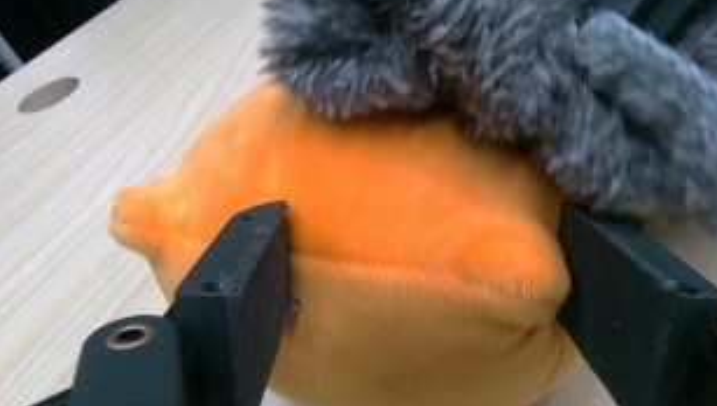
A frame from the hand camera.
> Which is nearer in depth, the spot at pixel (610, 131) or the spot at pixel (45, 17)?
The spot at pixel (610, 131).
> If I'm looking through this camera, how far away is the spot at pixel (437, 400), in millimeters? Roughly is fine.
91 millimetres.
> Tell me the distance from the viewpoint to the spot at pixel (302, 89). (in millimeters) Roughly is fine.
100 millimetres.
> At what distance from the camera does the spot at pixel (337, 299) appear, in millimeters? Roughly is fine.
88 millimetres.
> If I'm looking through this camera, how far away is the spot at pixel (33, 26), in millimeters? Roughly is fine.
1678 millimetres.
